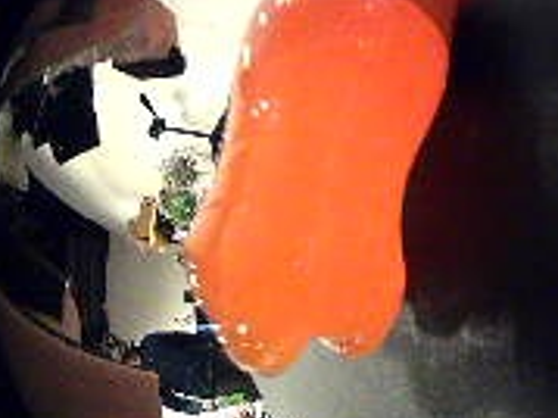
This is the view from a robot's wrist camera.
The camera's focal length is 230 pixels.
How far does the surface at (462, 366) lie from the point of view of this shot? Close to 0.048 meters.
Say the depth of the surface at (466, 88). Roughly 0.058 meters from the viewpoint.
Between the surface at (462, 366) and the surface at (219, 60), what's the distance? They're about 1.081 meters apart.
Which of the two, the surface at (331, 360) or the surface at (462, 148), is further from the camera? The more distant is the surface at (331, 360).
